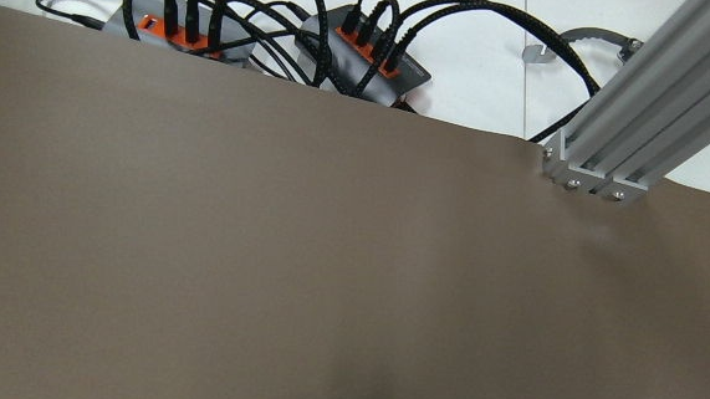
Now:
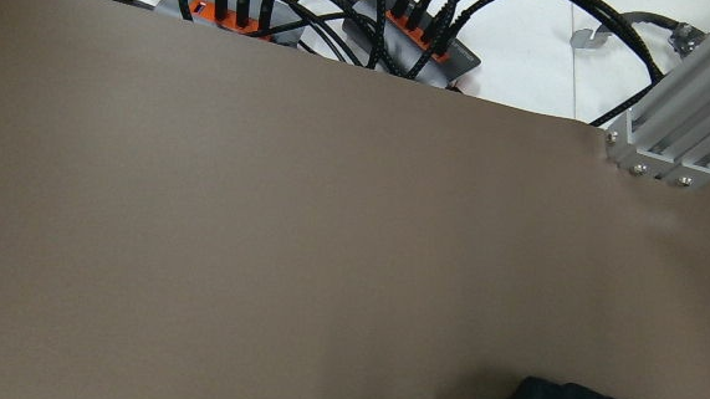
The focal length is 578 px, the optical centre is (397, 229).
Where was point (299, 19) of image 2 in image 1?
[247, 35]
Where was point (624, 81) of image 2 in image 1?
[574, 93]
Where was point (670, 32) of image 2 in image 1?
[620, 48]
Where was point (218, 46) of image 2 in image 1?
[161, 64]
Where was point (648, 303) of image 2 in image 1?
[578, 314]
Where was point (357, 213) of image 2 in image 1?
[294, 228]
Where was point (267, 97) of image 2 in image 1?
[209, 114]
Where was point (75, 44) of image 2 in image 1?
[18, 62]
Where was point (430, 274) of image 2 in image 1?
[364, 287]
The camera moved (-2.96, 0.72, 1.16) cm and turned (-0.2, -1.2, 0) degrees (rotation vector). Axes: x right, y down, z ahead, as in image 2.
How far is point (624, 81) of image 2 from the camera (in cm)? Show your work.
Same point in image 1: (574, 93)
Lens distortion: small
Corrected for the turn = (574, 93) rotated by (0.2, 1.2, 0) degrees = (587, 90)
Parallax in x = 587 - 624 = -37 px
Pixels from centre = 587 - 397 = 190 px
Depth = (focal length * move right - pixels from centre * move ahead) / parallax = (578 * (-2.96) - 190 * 1.16) / (-37) = (-1710.88 - 220.4) / (-37) = -1931.28 / (-37) = 52.2 cm
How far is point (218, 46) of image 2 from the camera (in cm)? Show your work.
Same point in image 1: (161, 64)
Lens distortion: small
Corrected for the turn = (161, 64) rotated by (0.2, 1.2, 0) degrees = (175, 63)
Parallax in x = 175 - 218 = -43 px
Pixels from centre = 175 - 397 = -222 px
Depth = (focal length * move right - pixels from centre * move ahead) / parallax = (578 * (-2.96) - (-222) * 1.16) / (-43) = (-1710.88 - (-257.52)) / (-43) = -1453.36 / (-43) = 33.8 cm
